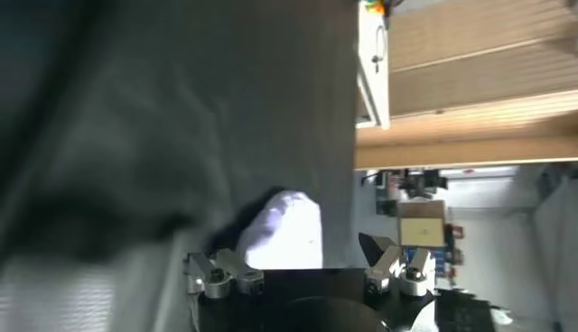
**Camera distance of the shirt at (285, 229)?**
That's 31 centimetres.

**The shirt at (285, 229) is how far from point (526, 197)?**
I'd say 795 centimetres.

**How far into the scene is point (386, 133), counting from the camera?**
Around 238 centimetres.

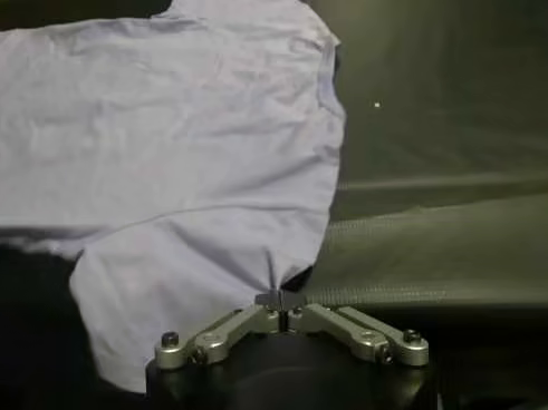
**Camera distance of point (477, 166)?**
That's 32 centimetres.

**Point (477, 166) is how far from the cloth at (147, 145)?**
I'd say 30 centimetres.

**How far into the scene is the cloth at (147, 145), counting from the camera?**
Around 35 centimetres.

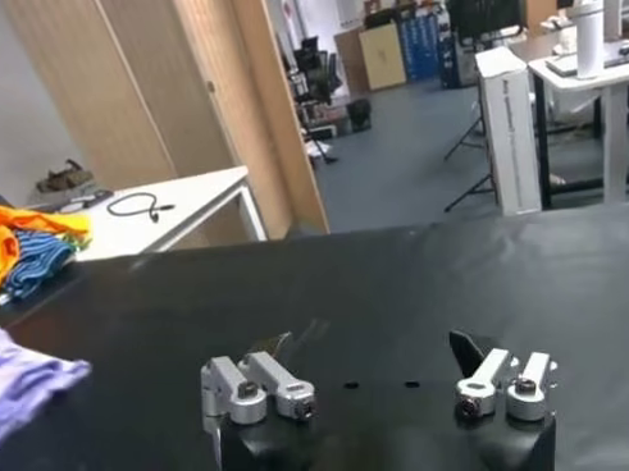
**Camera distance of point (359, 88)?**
That's 705 centimetres.

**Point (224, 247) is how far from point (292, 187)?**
I'd say 186 centimetres.

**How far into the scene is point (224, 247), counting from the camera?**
Around 80 centimetres.

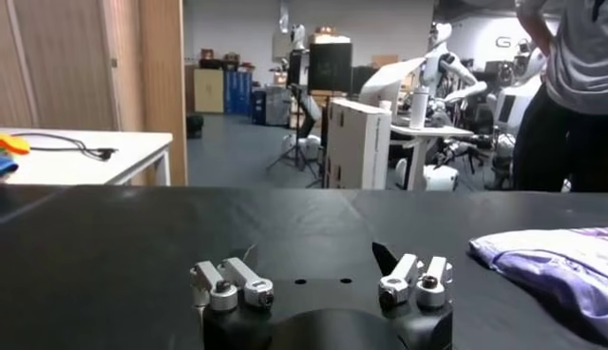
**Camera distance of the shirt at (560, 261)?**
That's 35 centimetres.

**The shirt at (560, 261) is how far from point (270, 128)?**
I'd say 597 centimetres.

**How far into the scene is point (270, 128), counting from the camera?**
Around 615 centimetres.

